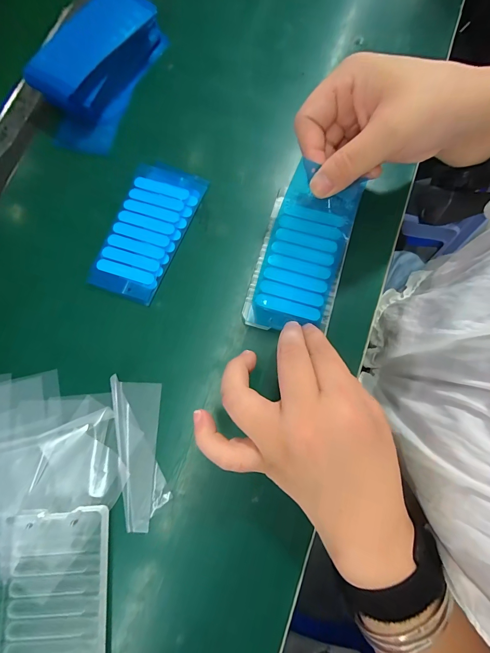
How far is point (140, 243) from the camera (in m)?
0.276
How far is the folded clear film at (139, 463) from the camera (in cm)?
23.5
